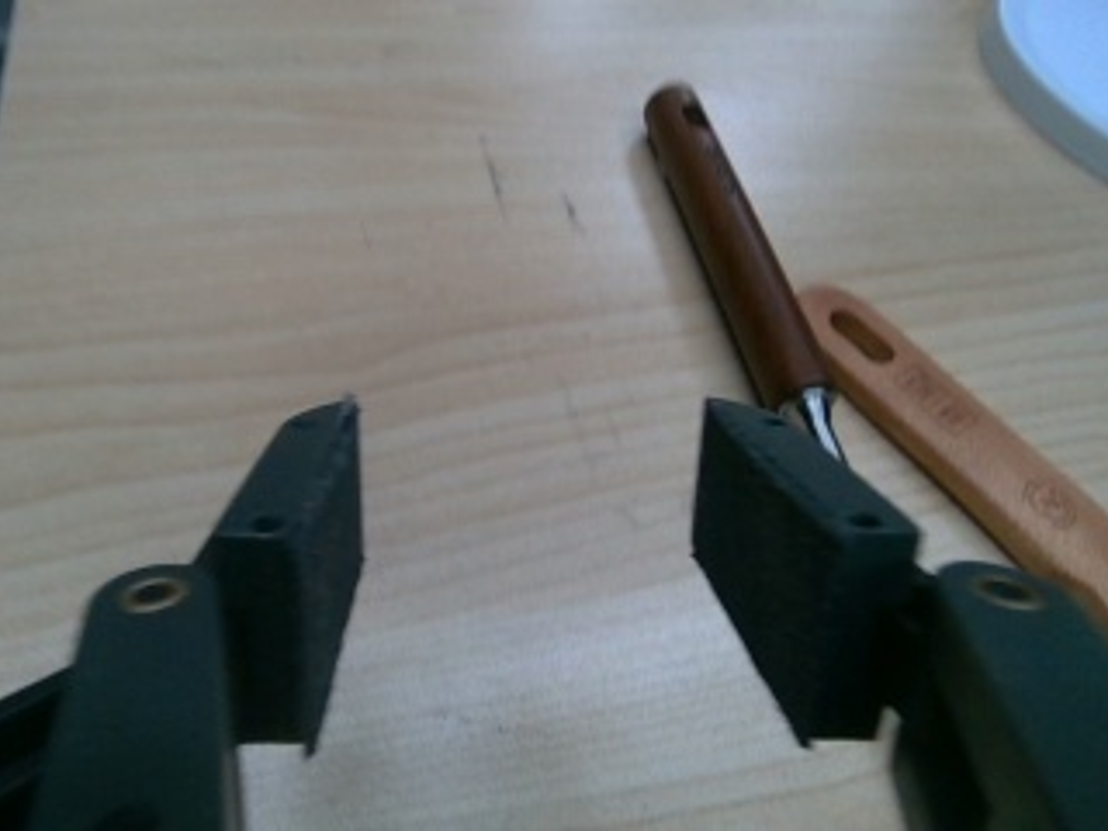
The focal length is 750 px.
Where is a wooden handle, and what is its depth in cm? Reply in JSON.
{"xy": [1047, 524], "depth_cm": 17.0}
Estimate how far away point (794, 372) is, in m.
0.182
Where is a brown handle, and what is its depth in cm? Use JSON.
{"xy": [766, 327], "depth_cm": 19.1}
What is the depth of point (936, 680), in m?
0.065
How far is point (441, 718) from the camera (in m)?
0.145
